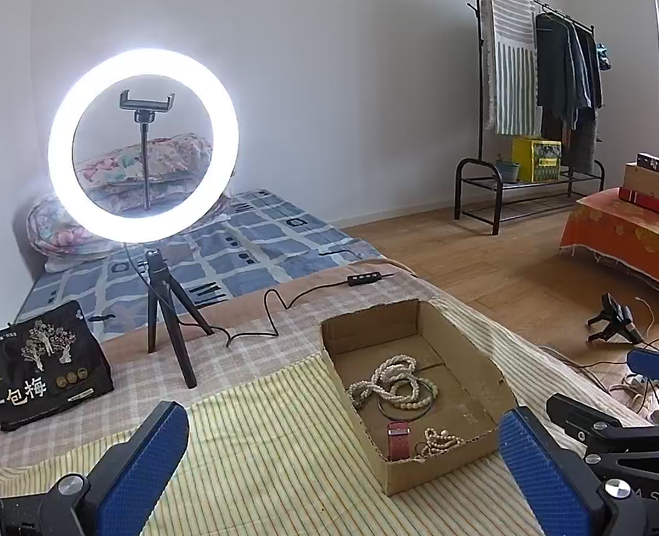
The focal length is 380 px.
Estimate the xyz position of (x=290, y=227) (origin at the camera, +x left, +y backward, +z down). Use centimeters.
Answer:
(12.6, -120.0, -13.0)

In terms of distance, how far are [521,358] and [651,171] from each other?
167.1 centimetres

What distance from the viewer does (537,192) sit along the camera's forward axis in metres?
2.50

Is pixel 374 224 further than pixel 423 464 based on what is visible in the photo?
Yes

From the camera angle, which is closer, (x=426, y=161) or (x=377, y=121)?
(x=377, y=121)

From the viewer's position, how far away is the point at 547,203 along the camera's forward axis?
2.40 metres

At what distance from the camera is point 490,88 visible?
173.4 cm

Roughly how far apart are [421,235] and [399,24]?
122.5 cm

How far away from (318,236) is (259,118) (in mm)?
902

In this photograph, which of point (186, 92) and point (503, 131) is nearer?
point (186, 92)

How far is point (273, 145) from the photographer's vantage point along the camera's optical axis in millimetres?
1755

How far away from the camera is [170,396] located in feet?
1.59

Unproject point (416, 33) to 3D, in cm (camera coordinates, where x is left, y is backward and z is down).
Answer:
(-49.1, -183.6, -137.6)

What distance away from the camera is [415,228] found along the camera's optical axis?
2.03 metres

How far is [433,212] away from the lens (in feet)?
7.50

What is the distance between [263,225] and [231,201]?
0.44 metres

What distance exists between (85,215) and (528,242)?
6.357 ft

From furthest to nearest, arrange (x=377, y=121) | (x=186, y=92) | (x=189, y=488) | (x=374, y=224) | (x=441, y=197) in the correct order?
(x=441, y=197) > (x=374, y=224) > (x=377, y=121) > (x=186, y=92) > (x=189, y=488)

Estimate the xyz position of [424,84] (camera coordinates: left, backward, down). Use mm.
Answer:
(-551, -1987, -1095)

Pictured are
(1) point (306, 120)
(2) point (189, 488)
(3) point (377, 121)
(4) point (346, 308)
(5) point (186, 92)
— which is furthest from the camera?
(3) point (377, 121)

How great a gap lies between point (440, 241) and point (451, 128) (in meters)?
0.85

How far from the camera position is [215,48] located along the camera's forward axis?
145.2 cm

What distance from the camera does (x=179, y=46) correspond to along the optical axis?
1.37m
